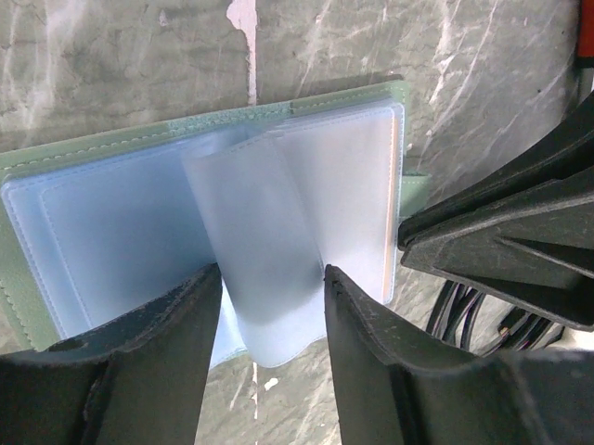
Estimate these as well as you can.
How far is pixel (333, 338) from where the picture was taken?
approximately 118 mm

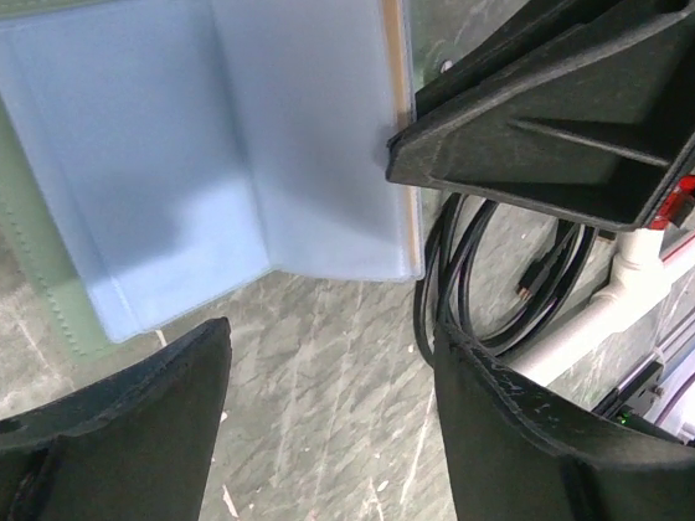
How far is pixel (240, 419) from where the picture was taken?
approximately 229 mm

